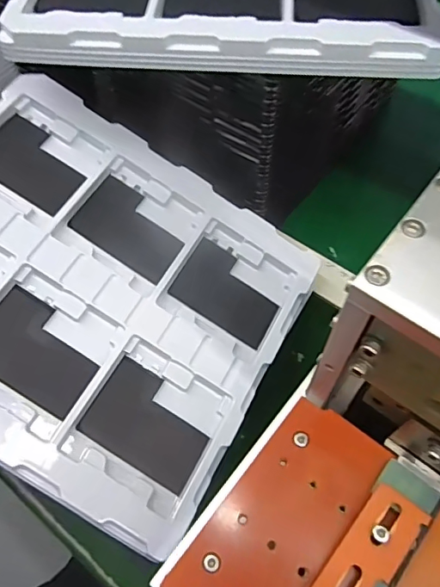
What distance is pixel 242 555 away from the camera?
0.275 meters

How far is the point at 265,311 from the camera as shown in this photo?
43.2cm

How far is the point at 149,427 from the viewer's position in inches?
14.72

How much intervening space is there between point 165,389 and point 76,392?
0.068 meters

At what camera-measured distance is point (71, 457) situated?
13.39 inches

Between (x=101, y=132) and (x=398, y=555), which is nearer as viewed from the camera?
(x=398, y=555)

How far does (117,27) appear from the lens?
348 mm

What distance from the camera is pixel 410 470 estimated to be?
28.6cm

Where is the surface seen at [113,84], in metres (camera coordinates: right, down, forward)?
(-0.109, -0.211, 0.496)

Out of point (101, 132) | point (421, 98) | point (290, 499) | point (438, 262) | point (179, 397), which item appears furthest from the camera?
point (421, 98)

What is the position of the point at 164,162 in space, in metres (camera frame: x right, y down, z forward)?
(-0.050, -0.118, 0.444)

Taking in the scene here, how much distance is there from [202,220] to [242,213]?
0.123 ft

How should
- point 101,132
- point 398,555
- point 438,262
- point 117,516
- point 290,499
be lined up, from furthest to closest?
point 101,132 > point 117,516 > point 290,499 > point 398,555 > point 438,262

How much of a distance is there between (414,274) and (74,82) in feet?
1.417

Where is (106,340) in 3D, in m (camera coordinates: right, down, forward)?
(-0.088, 0.036, 0.378)

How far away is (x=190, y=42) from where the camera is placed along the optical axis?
1.123 ft

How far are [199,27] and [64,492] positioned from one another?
0.330 m

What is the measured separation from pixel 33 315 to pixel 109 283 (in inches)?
2.45

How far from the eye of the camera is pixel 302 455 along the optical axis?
0.299 m

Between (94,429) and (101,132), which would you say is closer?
(94,429)

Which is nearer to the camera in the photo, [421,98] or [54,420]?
[54,420]

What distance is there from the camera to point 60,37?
0.347 meters

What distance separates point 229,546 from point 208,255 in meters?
0.231
